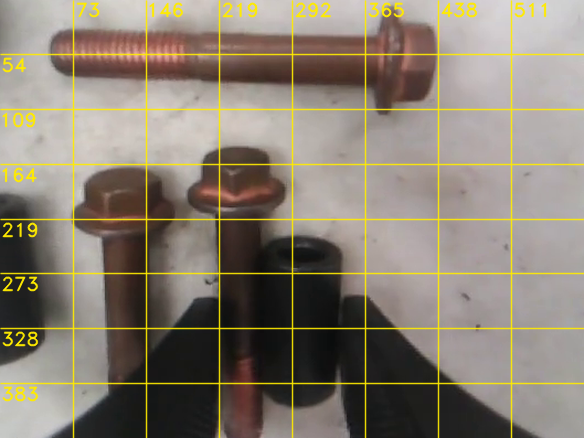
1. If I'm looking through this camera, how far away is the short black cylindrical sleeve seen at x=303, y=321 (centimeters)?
11.5 centimetres
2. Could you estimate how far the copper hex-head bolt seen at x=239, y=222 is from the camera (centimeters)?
11.2 centimetres
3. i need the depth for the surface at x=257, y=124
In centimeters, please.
11.7 centimetres
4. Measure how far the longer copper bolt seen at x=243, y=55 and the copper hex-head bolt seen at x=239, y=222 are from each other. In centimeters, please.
3.4 centimetres
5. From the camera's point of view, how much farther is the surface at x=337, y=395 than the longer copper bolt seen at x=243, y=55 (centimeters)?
3.7 centimetres
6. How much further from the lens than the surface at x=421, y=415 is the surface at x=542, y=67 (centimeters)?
4.1 centimetres
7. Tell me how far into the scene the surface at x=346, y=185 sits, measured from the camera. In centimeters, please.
12.3 centimetres
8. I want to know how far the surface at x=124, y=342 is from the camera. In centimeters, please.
12.3 centimetres
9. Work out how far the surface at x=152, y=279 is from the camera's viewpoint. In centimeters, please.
12.8 centimetres
